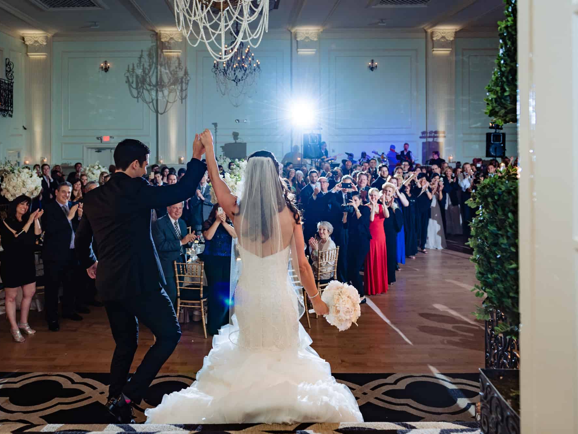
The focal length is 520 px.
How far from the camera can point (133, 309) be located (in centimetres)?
298

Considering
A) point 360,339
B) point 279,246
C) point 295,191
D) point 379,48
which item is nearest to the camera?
point 279,246

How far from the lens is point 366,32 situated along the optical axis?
593 inches

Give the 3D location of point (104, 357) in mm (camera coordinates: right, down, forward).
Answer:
(-1612, 1220, 4543)

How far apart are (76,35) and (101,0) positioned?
3304 millimetres

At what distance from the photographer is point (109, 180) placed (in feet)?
9.83

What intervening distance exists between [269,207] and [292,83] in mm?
12466

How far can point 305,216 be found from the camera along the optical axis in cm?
784

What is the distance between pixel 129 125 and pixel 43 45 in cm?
324

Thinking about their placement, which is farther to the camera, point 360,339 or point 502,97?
point 360,339

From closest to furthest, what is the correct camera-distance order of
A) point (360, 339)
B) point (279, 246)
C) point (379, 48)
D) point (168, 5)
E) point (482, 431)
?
point (482, 431) → point (279, 246) → point (360, 339) → point (168, 5) → point (379, 48)

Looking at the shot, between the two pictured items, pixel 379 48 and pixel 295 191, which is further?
pixel 379 48

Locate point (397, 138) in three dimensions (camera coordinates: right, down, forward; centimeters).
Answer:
(314, -226, 1521)

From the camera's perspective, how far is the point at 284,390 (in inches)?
106

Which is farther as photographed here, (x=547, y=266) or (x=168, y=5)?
(x=168, y=5)

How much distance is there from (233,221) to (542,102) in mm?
2445

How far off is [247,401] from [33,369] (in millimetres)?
2470

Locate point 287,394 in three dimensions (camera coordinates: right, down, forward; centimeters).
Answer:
(-1, 91, 268)

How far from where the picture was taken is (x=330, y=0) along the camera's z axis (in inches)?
479

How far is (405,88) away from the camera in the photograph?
1521 cm

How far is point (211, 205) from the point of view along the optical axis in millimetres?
8671

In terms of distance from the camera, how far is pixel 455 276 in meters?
7.84

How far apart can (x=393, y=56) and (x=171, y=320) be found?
1372 cm
